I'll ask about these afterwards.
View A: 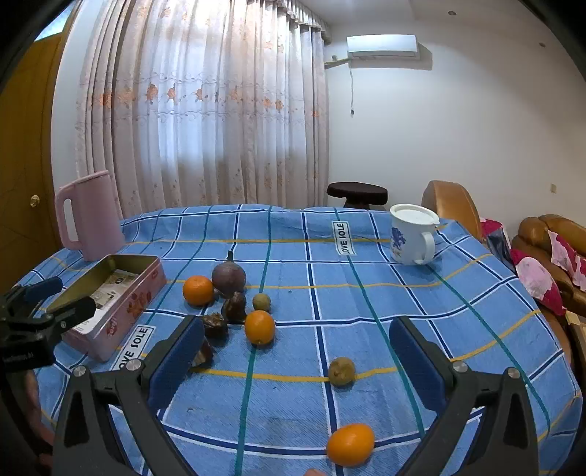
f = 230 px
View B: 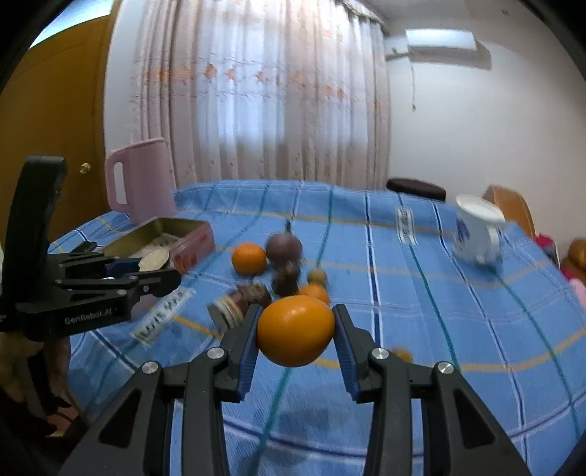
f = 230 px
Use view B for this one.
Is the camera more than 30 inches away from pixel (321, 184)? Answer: No.
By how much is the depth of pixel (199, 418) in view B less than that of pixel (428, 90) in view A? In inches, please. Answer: 61.7 inches.
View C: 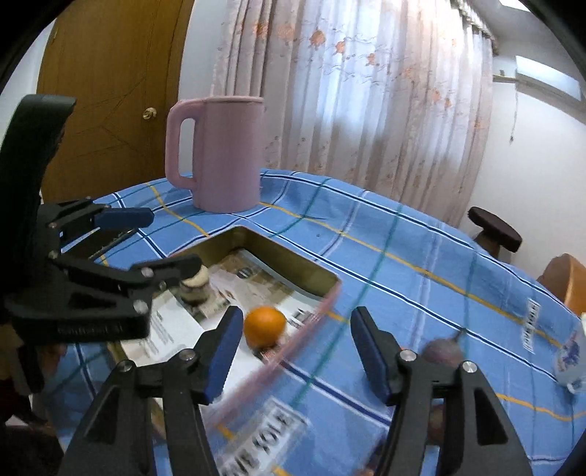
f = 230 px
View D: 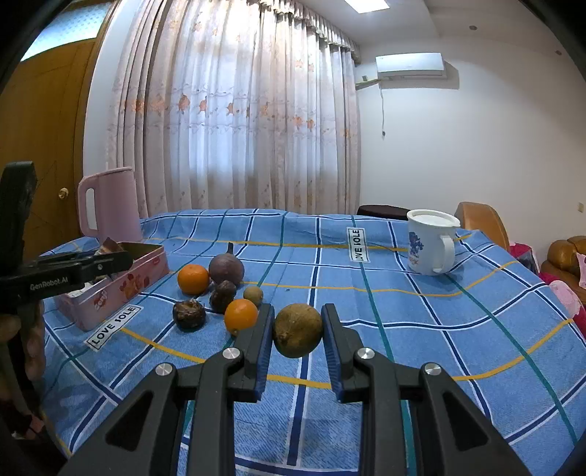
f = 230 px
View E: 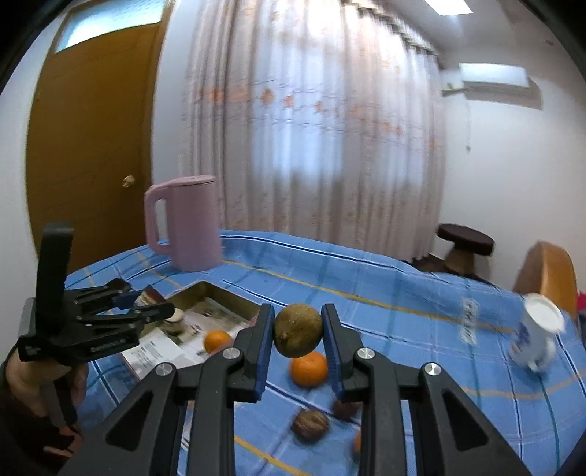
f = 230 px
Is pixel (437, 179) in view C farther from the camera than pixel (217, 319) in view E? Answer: Yes.
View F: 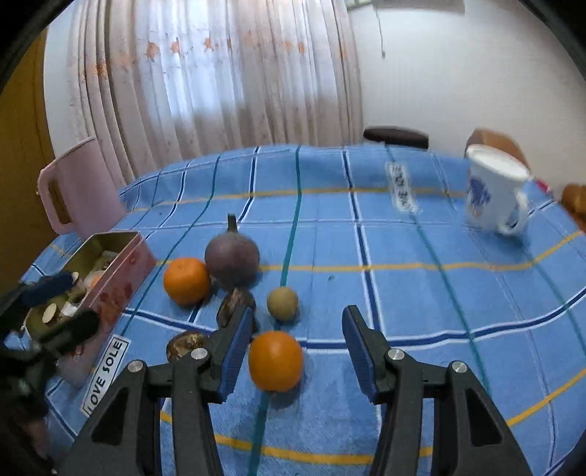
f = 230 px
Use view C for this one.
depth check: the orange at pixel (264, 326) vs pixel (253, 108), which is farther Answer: Pixel (253, 108).
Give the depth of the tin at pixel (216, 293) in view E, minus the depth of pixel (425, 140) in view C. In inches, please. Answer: -34.6 inches.
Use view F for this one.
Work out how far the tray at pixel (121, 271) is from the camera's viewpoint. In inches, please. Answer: About 7.6 inches.
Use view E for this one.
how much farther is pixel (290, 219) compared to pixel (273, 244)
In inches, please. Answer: About 33.4 inches.
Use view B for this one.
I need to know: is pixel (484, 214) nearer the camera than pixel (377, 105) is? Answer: Yes.
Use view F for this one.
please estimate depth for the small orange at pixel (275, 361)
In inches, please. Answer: About 4.6 inches.
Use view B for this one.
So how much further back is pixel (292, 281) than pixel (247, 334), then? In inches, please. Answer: About 6.3 inches.
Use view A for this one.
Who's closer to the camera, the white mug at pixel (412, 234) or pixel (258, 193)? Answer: The white mug at pixel (412, 234).
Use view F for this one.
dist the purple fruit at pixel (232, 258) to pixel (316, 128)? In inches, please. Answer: About 72.0 inches.
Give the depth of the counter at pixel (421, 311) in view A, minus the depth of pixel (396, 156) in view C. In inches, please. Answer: -35.9 inches.
